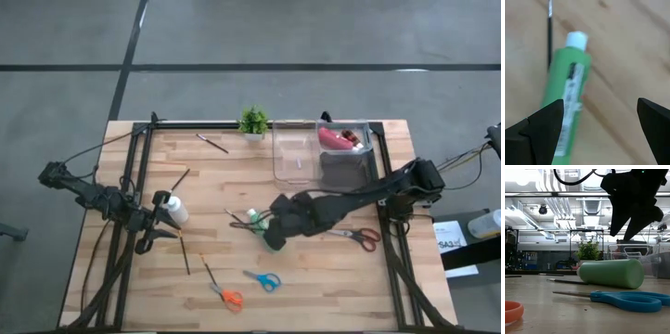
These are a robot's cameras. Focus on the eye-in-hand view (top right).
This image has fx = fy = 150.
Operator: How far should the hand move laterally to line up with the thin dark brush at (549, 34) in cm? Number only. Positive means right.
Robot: -7.3
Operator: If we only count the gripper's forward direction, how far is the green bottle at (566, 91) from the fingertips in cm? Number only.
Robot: 5.5
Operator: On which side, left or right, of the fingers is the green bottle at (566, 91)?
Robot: left
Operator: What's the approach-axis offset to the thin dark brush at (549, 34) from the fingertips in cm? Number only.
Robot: 14.4
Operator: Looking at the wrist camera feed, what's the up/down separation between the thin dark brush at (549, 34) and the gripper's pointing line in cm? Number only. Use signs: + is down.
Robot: -4.3
